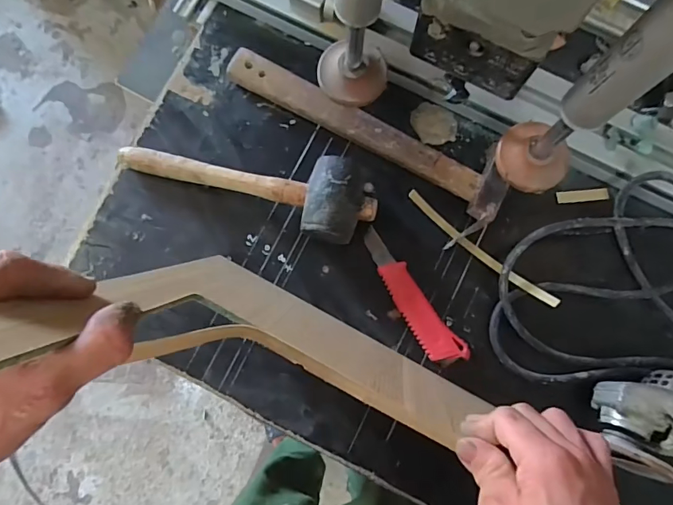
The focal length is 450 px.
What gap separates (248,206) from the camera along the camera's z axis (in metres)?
0.504

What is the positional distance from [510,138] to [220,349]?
1.196 feet

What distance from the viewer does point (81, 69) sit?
142.3cm

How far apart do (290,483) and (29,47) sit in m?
1.517

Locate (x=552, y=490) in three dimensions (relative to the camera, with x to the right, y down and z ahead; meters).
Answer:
(0.133, 0.146, 0.273)

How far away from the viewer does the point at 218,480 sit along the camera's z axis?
4.114 feet

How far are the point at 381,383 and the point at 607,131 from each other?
363mm

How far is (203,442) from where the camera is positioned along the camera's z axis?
4.181 ft

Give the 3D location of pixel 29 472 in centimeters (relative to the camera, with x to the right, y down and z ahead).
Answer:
(-85.9, 61.6, 125.7)

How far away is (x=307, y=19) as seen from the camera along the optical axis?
0.495 meters

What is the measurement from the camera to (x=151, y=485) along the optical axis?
125.8cm

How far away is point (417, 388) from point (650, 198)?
0.340 meters

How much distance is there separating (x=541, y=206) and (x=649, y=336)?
0.595 ft

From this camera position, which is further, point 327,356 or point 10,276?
point 327,356

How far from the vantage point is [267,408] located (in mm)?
472

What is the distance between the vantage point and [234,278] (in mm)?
444

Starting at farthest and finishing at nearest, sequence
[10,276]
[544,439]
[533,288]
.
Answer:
[533,288]
[544,439]
[10,276]

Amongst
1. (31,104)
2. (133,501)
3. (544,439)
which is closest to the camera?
(544,439)

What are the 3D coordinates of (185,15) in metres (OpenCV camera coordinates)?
(-0.182, -0.285, 0.551)

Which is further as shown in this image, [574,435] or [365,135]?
[365,135]

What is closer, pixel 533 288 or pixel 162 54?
pixel 533 288

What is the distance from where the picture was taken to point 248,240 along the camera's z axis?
50.0 centimetres

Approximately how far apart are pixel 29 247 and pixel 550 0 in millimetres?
1480
